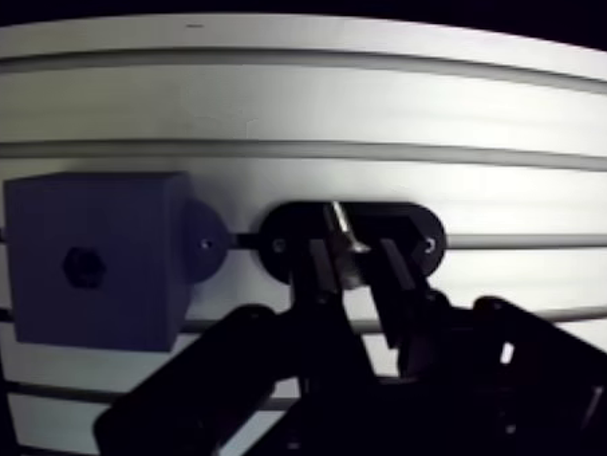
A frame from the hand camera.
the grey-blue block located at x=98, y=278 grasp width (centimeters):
7.6
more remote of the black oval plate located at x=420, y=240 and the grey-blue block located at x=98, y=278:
black oval plate
